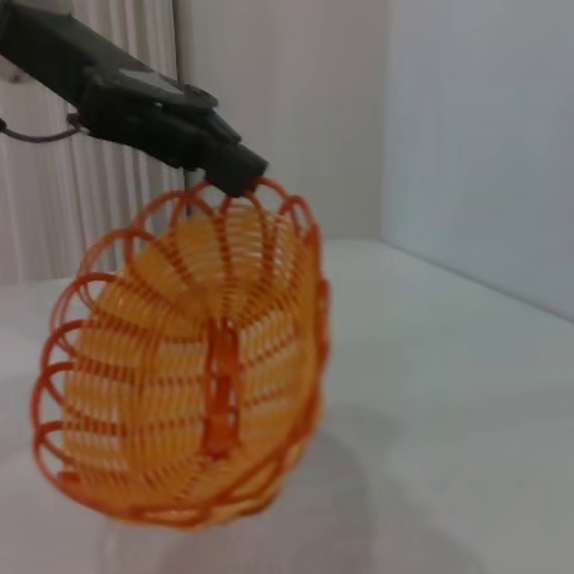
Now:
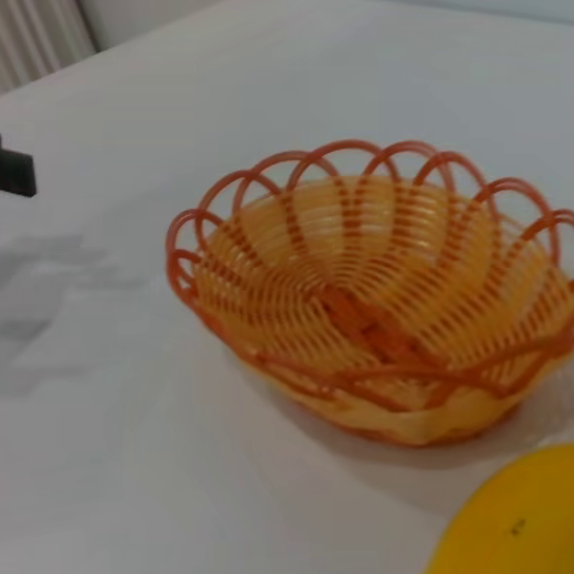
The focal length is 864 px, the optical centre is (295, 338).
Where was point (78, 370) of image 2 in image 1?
[131, 557]
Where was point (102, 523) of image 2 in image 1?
out of view
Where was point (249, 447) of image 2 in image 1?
out of view
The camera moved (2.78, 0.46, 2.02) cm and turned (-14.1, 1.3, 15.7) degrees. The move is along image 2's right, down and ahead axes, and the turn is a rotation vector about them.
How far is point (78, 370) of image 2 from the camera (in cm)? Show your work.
In image 1: (131, 557)
Lens distortion: small
Without the rotation = (131, 557) rotated by (14.1, -1.3, -15.7) degrees = (152, 380)
Shift in x = 152 - 78 = 74 px
Pixels from centre = 152 - 295 = -143 px
Depth = (focal length * move right - pixels from centre * move ahead) / shift = (864 * 2.78 - (-143) * 2.02) / 74 = (2401.92 - (-288.86)) / 74 = 2690.78 / 74 = 36.4 cm
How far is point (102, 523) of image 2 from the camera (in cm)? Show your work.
In image 1: out of view, so can't triangulate
Depth ≈ 28.4 cm
